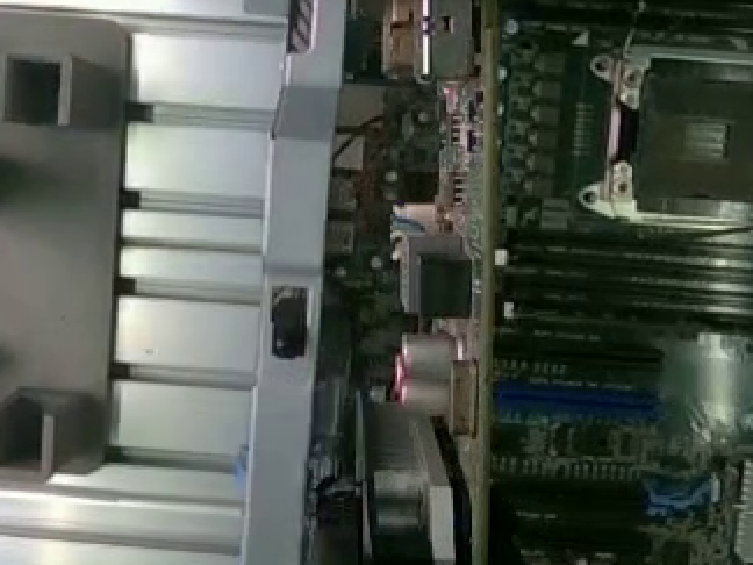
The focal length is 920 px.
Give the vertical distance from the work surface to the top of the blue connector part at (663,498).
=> It reaches 0.025 metres.
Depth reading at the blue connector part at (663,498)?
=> Somewhere near 0.396 metres.
